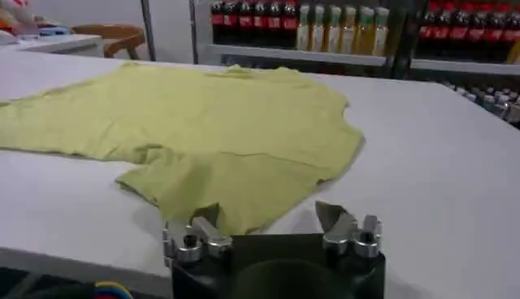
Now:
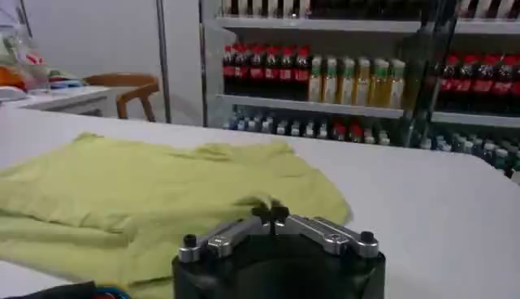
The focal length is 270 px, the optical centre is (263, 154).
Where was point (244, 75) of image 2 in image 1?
[233, 24]
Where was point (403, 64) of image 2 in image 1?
[387, 11]
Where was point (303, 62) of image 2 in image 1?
[291, 10]
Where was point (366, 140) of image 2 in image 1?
hidden
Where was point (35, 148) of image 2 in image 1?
[55, 80]
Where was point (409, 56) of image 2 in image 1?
[392, 4]
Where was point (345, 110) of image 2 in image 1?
[332, 58]
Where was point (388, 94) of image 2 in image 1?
[372, 42]
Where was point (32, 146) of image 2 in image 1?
[51, 79]
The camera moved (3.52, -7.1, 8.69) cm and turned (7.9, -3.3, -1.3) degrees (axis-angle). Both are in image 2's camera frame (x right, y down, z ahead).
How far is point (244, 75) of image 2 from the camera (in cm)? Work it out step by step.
Same point in image 1: (233, 24)
Lens distortion: small
Without the rotation = (233, 24) rotated by (-7.9, 3.3, 1.3) degrees = (252, 67)
Shift in x = 252 − 244 = 8 px, too small to triangulate
Estimated depth ≈ 131.0 cm
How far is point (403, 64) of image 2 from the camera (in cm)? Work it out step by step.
Same point in image 1: (387, 11)
Lens distortion: small
Without the rotation = (387, 11) rotated by (-7.9, 3.3, 1.3) degrees = (401, 55)
Shift in y = 55 − 64 = -9 px, too small to triangulate
Estimated depth ≈ 114.3 cm
